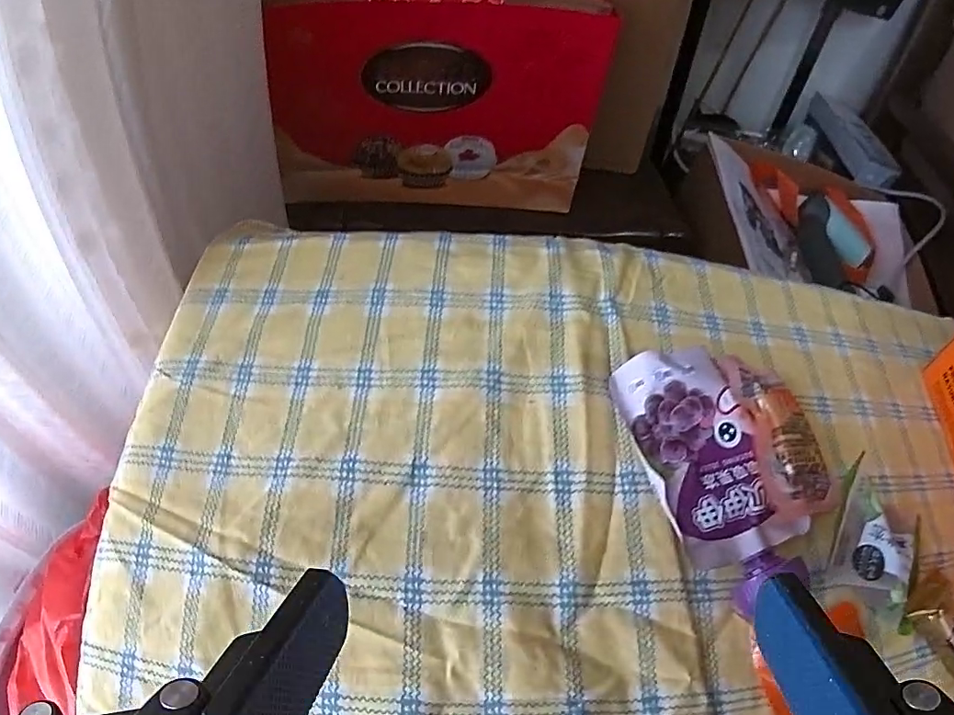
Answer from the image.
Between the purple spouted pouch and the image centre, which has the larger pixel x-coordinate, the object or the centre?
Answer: the object
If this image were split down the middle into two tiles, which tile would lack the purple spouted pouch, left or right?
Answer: left
